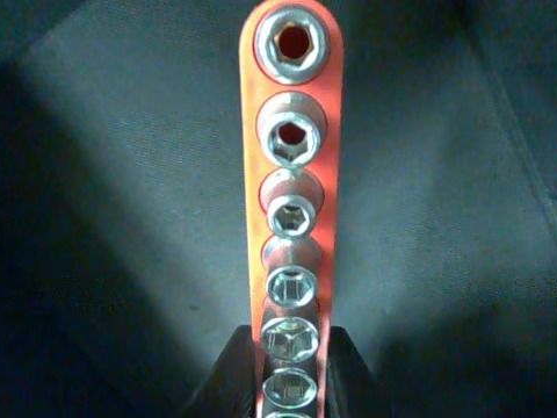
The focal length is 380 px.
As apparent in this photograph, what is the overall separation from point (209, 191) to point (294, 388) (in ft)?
0.229

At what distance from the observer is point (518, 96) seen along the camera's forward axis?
10.3cm

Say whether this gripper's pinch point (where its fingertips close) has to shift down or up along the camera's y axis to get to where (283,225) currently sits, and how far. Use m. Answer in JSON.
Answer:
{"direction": "up", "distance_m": 0.031}

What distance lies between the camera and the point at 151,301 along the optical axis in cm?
14.3

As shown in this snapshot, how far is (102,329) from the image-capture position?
14.9 cm

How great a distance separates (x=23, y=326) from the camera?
0.145 m

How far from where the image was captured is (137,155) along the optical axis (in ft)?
0.417

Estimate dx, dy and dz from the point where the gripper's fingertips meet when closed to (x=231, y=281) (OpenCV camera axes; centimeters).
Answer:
(-2.0, -0.8, 4.2)

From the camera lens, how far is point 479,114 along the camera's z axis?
11.0 cm

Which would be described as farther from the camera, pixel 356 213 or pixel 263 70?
pixel 356 213

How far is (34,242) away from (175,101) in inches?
3.03

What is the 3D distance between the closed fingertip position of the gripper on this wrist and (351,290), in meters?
0.045

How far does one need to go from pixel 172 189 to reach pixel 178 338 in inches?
2.34

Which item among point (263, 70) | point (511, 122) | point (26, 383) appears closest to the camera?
point (263, 70)

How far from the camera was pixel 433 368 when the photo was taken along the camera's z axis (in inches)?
5.44

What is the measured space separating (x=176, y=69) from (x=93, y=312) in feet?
0.320

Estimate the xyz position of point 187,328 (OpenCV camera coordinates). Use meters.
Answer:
(-0.035, 0.045, 0.145)

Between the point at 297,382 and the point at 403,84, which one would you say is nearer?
the point at 297,382

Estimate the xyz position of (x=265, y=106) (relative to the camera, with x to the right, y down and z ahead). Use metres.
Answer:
(-0.002, -0.018, 0.065)

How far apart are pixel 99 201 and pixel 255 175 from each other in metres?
0.086

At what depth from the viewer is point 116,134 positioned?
126mm

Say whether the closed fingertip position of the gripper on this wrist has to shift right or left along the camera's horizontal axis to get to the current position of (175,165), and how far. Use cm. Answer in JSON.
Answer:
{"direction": "left", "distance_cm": 3.7}

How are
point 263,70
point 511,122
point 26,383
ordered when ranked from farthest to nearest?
point 26,383
point 511,122
point 263,70

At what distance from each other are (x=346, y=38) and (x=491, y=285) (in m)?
0.094

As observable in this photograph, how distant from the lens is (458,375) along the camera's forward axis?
0.452 feet

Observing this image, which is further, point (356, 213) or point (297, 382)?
point (356, 213)

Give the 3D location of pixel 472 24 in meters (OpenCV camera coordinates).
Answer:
(0.054, -0.051, 0.102)
